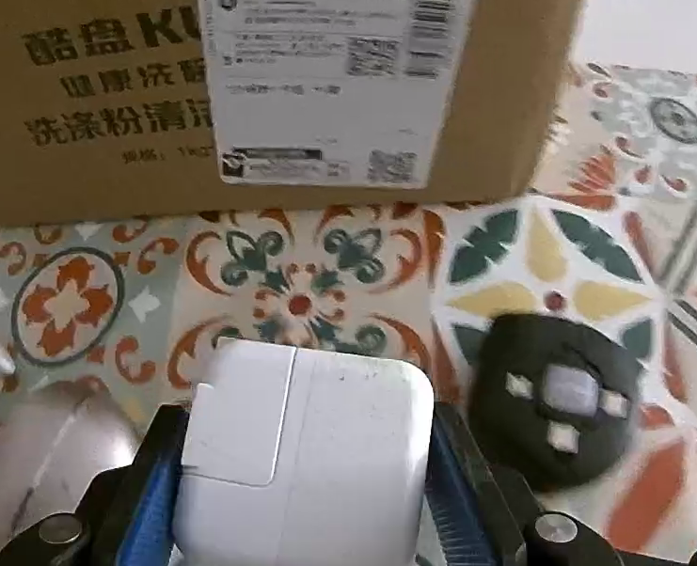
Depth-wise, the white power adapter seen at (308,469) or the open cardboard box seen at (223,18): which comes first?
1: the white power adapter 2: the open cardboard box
1
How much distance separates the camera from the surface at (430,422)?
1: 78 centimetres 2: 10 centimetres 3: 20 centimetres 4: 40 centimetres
2
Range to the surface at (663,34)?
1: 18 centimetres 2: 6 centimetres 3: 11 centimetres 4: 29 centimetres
4
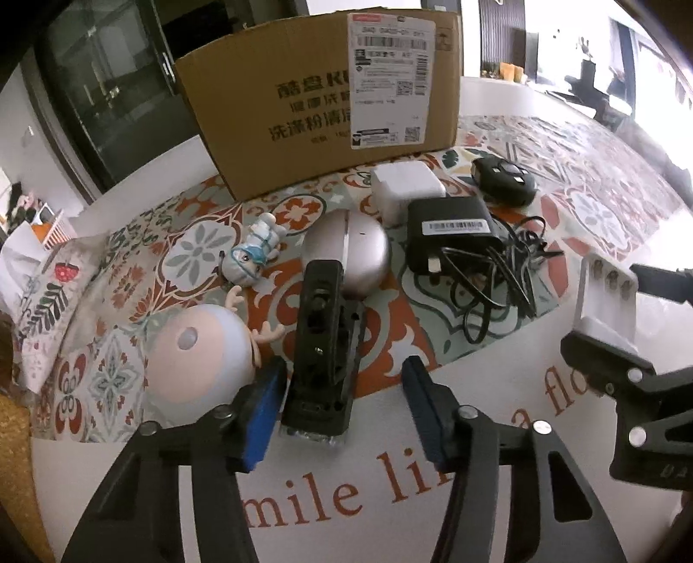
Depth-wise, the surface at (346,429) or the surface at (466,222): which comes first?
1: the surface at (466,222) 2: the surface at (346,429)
2
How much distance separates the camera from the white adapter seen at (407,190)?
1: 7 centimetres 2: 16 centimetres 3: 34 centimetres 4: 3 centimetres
2
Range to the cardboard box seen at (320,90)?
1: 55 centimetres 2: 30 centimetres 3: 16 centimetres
3
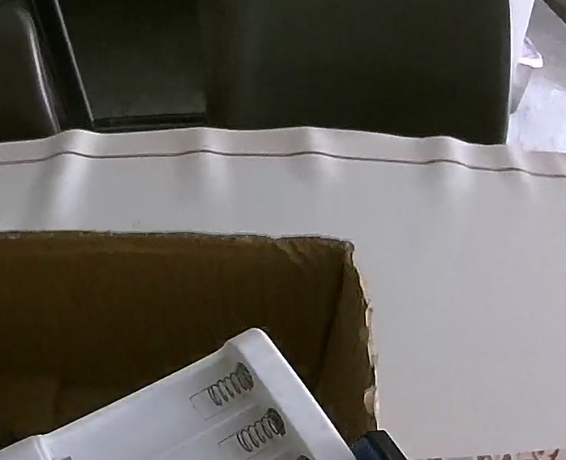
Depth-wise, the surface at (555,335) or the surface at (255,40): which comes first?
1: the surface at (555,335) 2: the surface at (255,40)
1
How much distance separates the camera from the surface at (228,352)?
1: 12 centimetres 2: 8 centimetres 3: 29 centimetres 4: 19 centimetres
1
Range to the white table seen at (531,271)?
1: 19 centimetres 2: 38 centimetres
2
